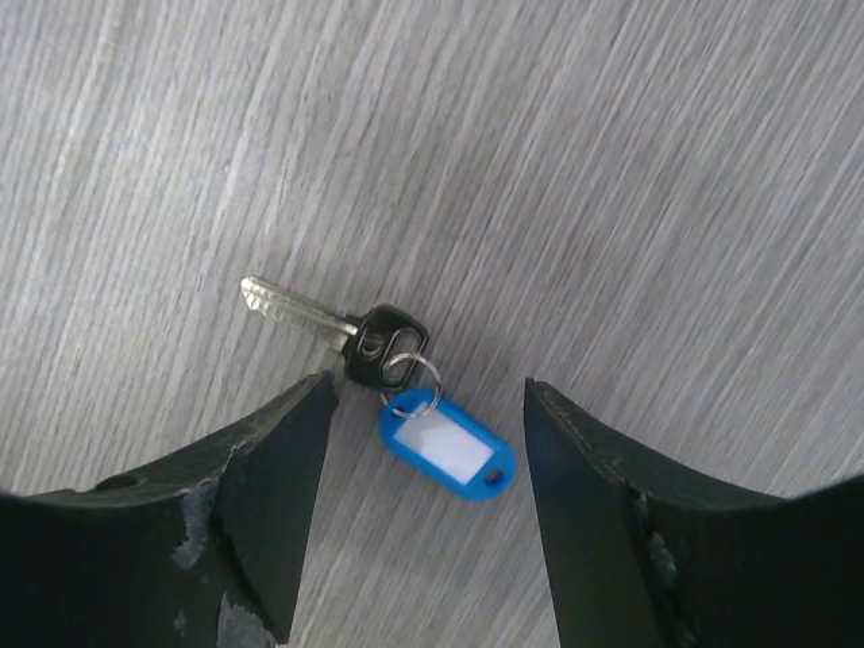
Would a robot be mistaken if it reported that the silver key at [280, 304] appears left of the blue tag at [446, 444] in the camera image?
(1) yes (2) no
2
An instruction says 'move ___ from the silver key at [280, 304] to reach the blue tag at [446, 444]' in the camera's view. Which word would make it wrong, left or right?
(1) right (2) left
2
